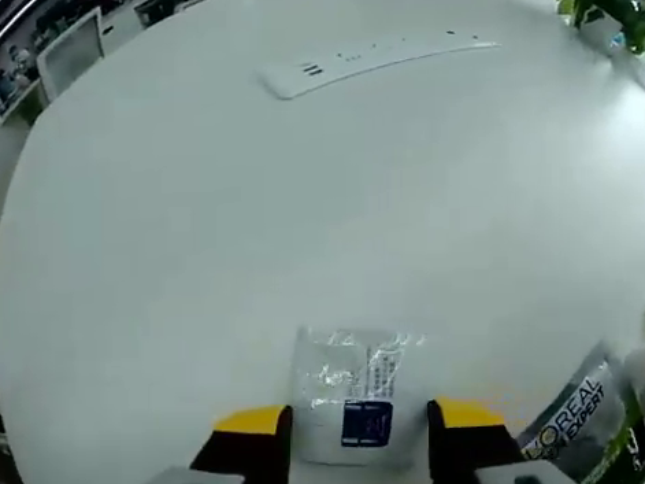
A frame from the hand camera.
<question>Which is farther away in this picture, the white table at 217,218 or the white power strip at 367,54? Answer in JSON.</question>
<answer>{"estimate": "white power strip"}</answer>
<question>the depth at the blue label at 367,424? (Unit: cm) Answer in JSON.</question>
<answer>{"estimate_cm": 10.9}</answer>
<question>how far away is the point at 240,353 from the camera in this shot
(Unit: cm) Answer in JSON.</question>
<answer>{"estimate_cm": 13.0}</answer>
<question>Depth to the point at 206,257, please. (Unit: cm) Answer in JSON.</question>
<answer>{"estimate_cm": 15.5}</answer>
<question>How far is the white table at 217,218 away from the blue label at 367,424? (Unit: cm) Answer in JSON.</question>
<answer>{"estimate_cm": 13.8}</answer>
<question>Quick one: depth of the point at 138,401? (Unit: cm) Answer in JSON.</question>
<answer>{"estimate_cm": 12.2}</answer>
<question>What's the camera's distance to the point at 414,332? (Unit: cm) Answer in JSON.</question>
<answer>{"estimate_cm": 12.6}</answer>
